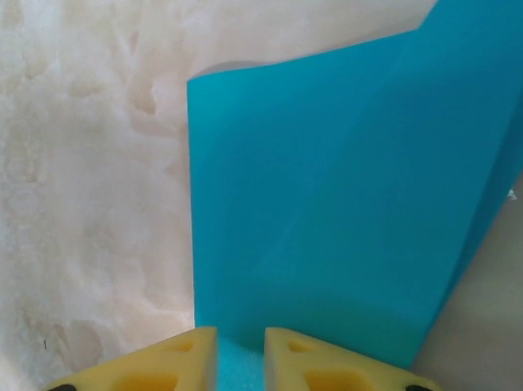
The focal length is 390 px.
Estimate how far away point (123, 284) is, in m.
0.134
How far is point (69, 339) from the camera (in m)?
0.165
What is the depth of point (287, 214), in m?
0.084
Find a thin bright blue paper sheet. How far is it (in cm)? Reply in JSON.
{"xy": [354, 170], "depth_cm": 7.4}
